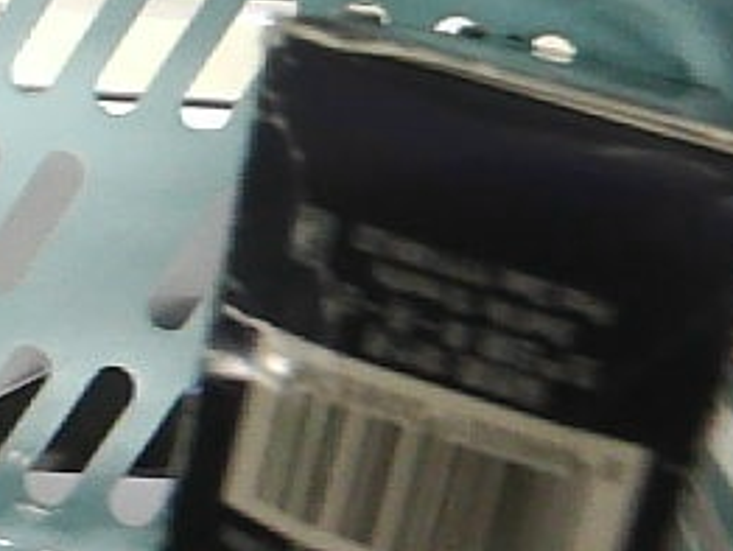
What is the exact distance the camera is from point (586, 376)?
10.8cm

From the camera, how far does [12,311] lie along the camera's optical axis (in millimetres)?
277

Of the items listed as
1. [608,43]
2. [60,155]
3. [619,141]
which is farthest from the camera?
[60,155]

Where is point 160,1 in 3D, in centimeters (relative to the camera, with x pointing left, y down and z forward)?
(4.0, -5.3, 26.3)

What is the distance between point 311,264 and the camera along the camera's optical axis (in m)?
0.109

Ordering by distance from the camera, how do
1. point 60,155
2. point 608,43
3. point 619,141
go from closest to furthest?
point 619,141 < point 608,43 < point 60,155

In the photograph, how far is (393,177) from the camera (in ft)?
0.351

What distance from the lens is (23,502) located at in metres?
0.279

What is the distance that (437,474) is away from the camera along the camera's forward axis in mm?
109

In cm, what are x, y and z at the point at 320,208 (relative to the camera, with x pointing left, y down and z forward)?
(0.4, -0.5, 10.8)

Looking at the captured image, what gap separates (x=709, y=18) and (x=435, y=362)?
0.454 feet

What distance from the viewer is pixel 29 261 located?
0.275 m

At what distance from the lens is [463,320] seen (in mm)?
108

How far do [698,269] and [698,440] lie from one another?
13mm

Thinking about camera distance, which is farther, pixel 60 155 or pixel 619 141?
pixel 60 155

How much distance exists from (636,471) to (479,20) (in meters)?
0.154

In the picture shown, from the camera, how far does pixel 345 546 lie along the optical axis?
0.111 m

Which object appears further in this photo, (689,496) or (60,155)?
(60,155)

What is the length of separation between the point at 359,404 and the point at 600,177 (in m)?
0.026

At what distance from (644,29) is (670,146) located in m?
0.139

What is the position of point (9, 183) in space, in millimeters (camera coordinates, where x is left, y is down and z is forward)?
(71, -18, 273)
